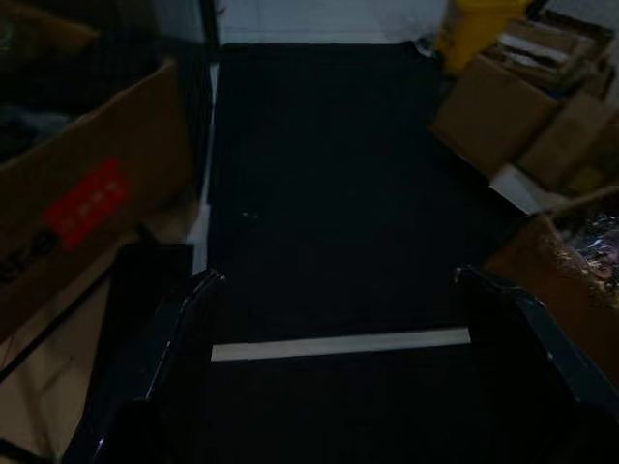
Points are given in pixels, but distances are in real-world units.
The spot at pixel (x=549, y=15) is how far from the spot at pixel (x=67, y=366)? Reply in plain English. About 145.4cm.
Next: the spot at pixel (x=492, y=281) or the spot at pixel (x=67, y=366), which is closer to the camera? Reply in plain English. That's the spot at pixel (x=492, y=281).
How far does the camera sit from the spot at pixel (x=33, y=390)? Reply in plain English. That's 78.8cm.
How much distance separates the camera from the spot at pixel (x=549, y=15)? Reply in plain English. The depth is 107.4cm.
